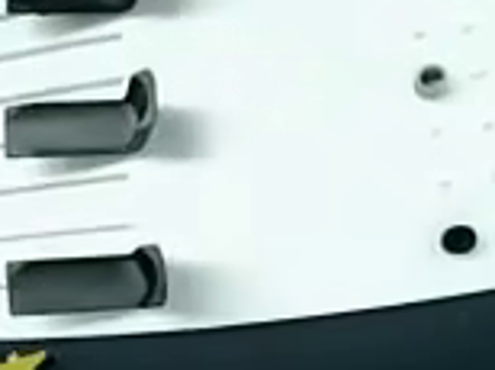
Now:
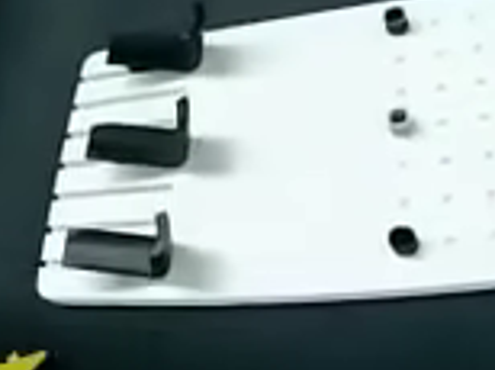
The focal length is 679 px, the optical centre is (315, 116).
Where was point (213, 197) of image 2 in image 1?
[193, 191]
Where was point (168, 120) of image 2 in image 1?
[111, 91]
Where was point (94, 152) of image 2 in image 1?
[17, 144]
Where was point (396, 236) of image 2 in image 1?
[450, 236]
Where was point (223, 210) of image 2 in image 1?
[210, 209]
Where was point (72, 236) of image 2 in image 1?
[16, 269]
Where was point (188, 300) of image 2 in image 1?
[186, 326]
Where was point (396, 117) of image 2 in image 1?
[428, 76]
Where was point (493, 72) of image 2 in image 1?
out of view
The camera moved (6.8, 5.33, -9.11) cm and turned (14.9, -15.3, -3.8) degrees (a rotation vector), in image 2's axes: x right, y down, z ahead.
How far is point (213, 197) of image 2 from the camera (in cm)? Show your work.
Match in image 1: (193, 191)
Lens distortion: small
Without the rotation = (193, 191) rotated by (-14.9, 15.3, 3.8) degrees = (364, 375)
Disparity in y = 375 - 197 = 178 px
Pixels from centre = 375 - 116 = 259 px
Depth = (focal length * move down - pixels from centre * move ahead) / disparity = (679 * 5.33 - 259 * (-9.11)) / 178 = (3619.07 - (-2359.49)) / 178 = 5978.56 / 178 = 33.6 cm
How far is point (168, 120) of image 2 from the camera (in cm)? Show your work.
Match in image 1: (111, 91)
Lens distortion: too large to triangulate
Depth by eye ~ 37.1 cm
